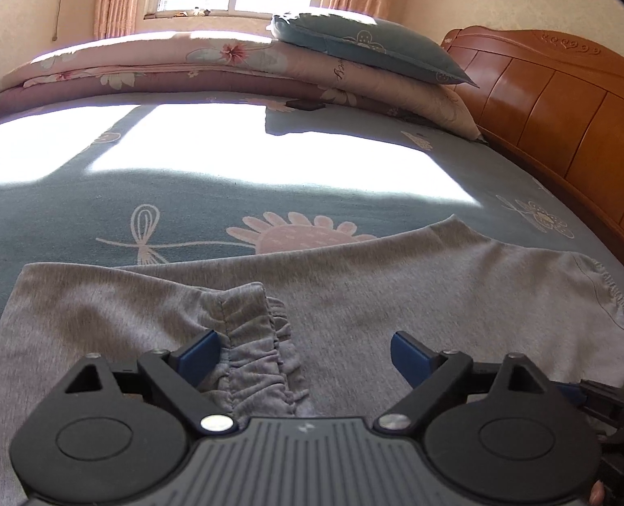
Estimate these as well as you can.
> camera distance: the surface at x=528, y=156 less than the surface at x=398, y=294? Yes or no?
no
> How big is the depth gap between the surface at x=181, y=32 and the surface at x=300, y=159 (cm)? Tell me briefly.
Around 27.9 centimetres, I think.
> Work out which of the surface at x=131, y=358 and the surface at x=473, y=145 is closer to the camera. Tell me briefly.
The surface at x=131, y=358 is closer to the camera.
> How much distance separates the camera from the surface at x=219, y=185 (cm)? Tell me briefly.
I'd estimate 32.2 centimetres.
